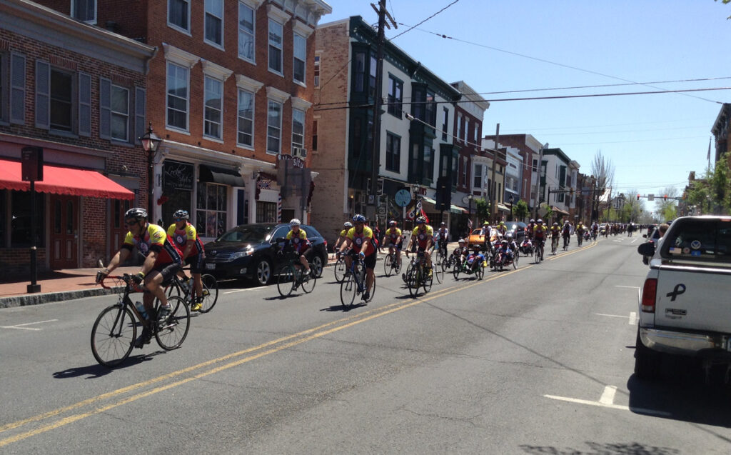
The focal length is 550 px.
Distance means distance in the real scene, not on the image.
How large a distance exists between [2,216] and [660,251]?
15.5m

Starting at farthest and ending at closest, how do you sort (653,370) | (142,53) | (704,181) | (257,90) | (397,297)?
(704,181), (257,90), (142,53), (397,297), (653,370)

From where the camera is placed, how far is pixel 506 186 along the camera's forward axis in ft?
190

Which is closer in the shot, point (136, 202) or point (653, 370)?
point (653, 370)

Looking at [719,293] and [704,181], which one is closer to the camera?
[719,293]

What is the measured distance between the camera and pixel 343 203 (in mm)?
30344

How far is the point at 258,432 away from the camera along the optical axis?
4406 millimetres

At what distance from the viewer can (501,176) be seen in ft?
180

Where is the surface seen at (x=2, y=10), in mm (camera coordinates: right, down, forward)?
(-9292, -5555, 14047)

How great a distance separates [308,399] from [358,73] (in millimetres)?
27440

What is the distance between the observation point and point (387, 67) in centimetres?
3316

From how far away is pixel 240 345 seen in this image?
739 cm

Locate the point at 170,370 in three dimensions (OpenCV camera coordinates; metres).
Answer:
(-2.19, 1.60, 6.15)

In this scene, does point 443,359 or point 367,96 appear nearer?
point 443,359

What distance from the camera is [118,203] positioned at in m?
17.8

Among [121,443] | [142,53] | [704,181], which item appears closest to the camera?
[121,443]

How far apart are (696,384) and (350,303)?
618cm

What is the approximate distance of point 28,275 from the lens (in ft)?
48.3

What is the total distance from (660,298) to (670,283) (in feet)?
0.58

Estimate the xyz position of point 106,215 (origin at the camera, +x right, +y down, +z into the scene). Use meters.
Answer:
(-8.13, -0.38, 17.23)

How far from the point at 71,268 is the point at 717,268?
16416mm

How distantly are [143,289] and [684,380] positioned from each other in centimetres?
640

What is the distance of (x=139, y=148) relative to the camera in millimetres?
18047
